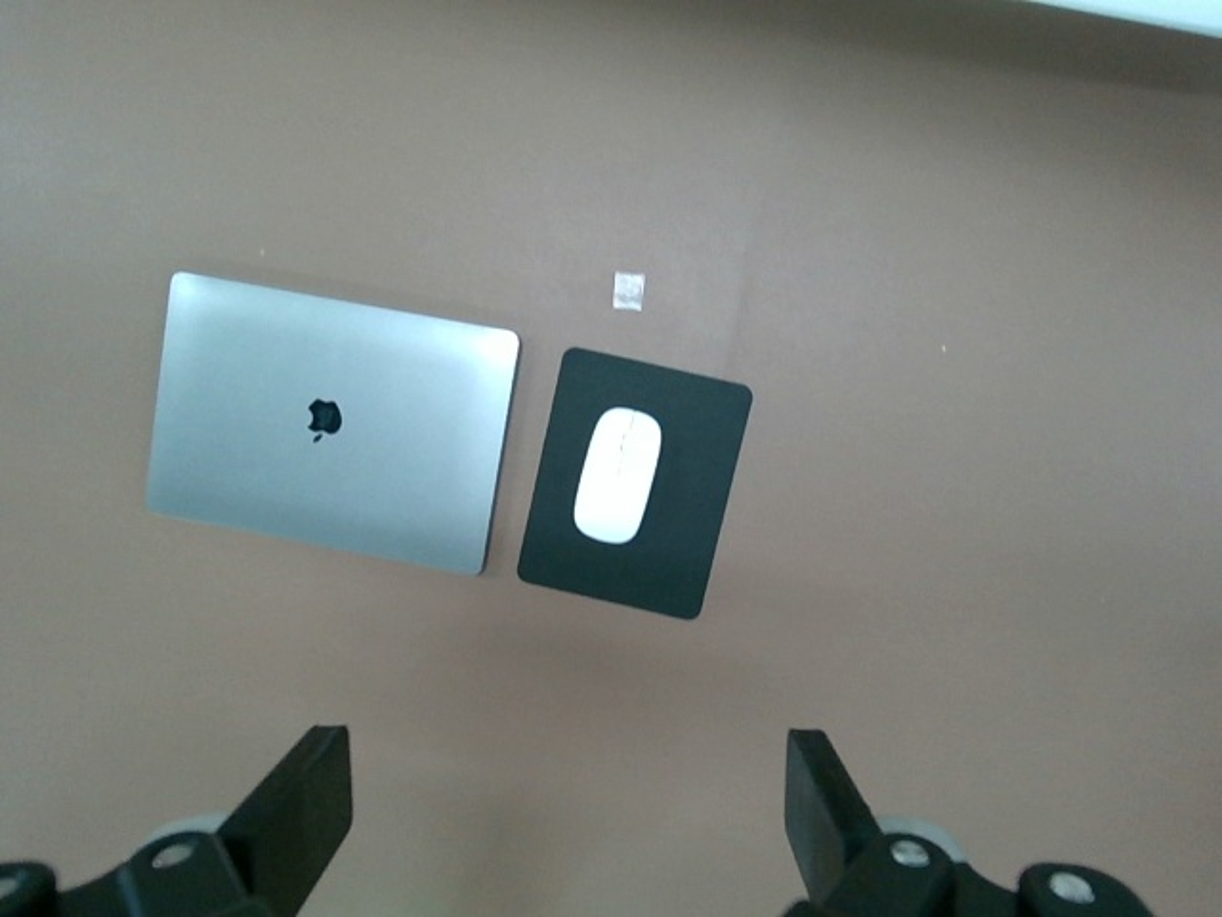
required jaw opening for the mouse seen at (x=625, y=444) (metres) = 0.06
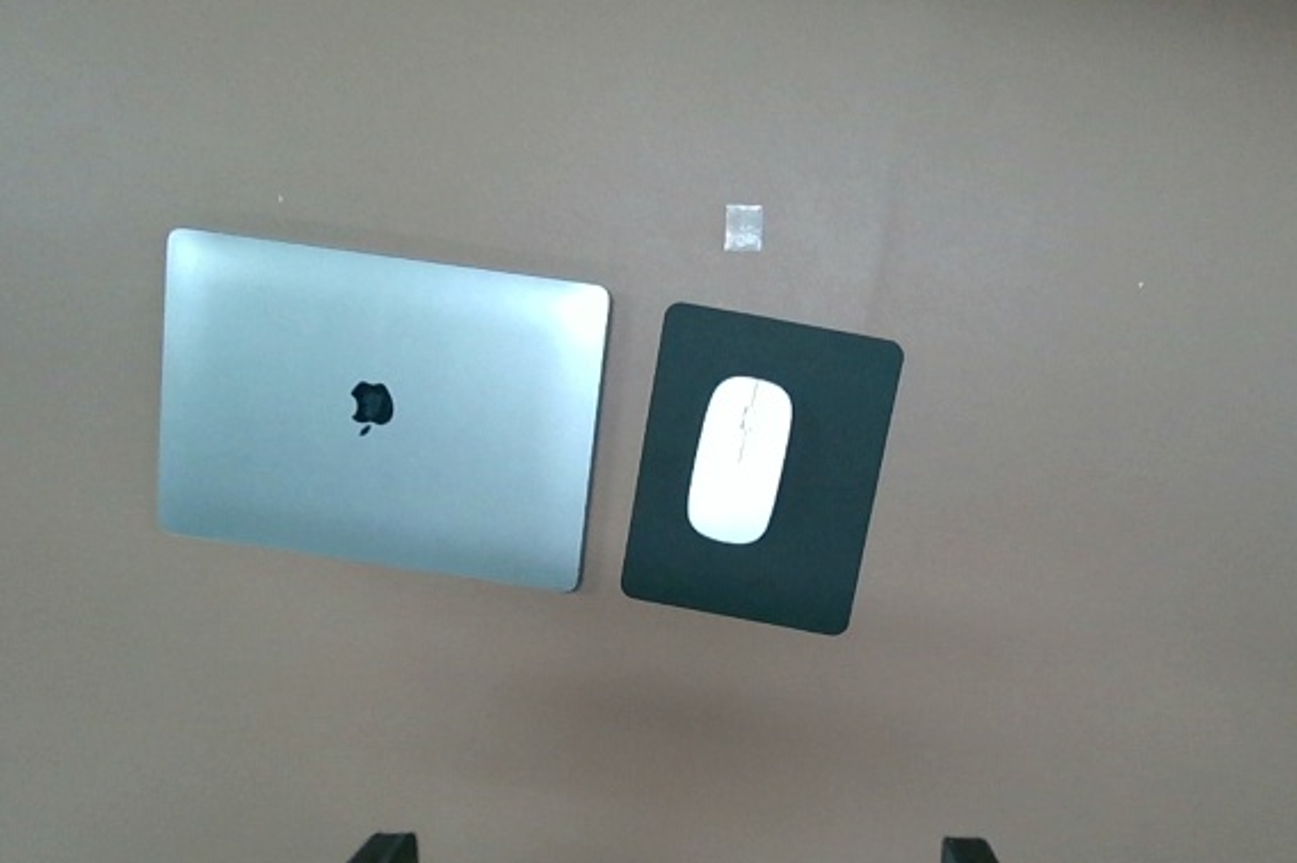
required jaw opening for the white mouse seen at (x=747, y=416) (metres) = 0.06
